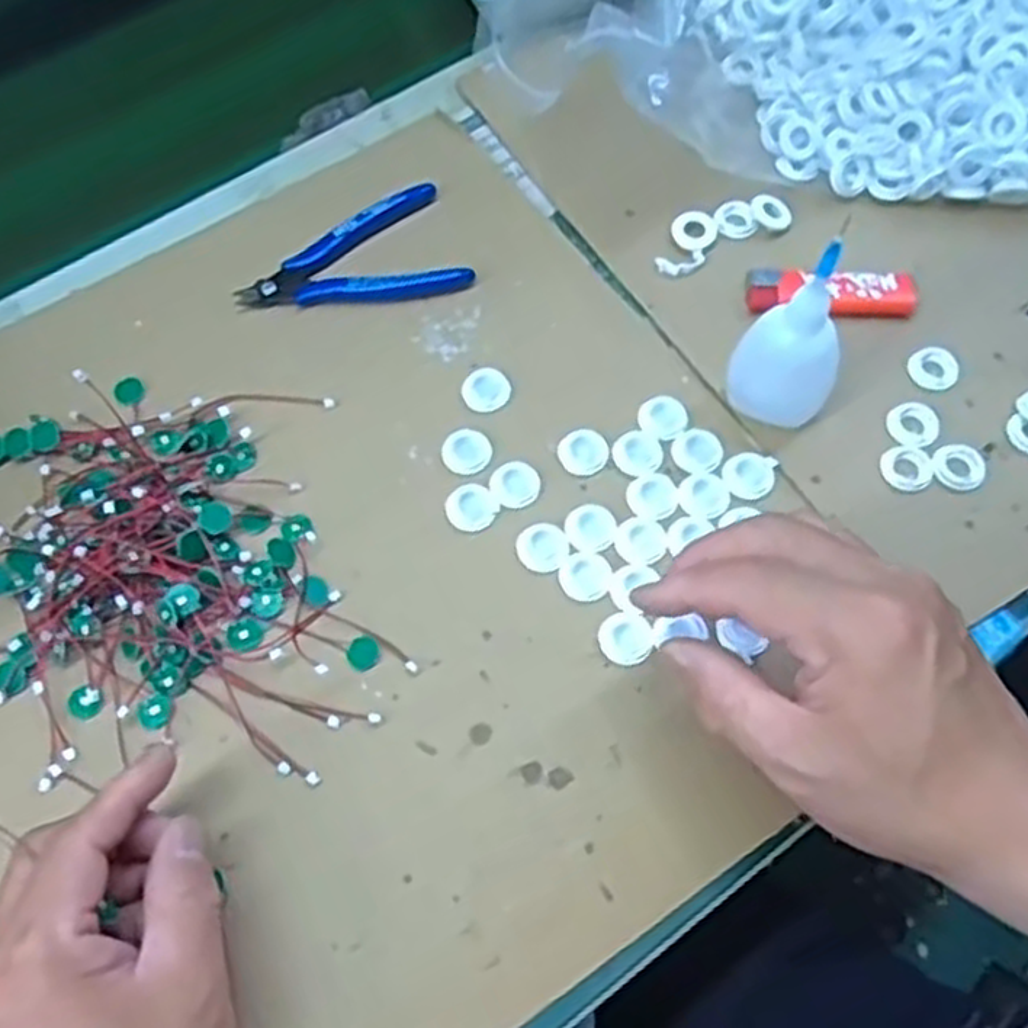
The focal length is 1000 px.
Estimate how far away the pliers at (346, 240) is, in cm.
52.0
